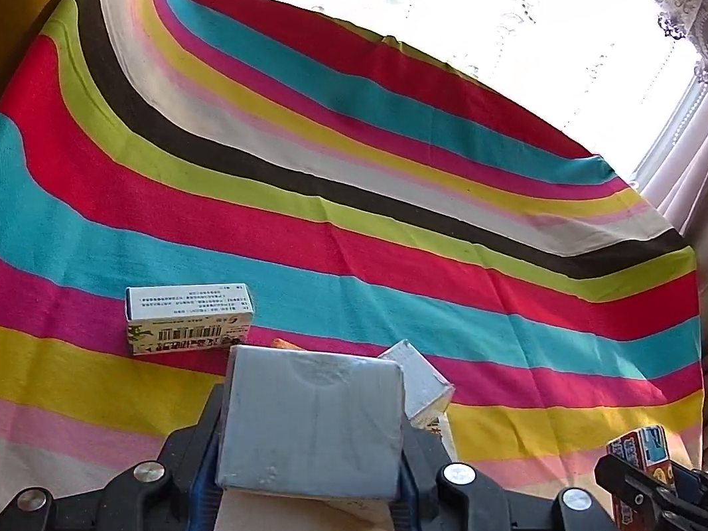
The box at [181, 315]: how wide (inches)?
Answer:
1.5 inches
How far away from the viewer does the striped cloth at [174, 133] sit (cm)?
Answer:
36.6 centimetres
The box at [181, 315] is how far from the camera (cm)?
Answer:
21.3 centimetres
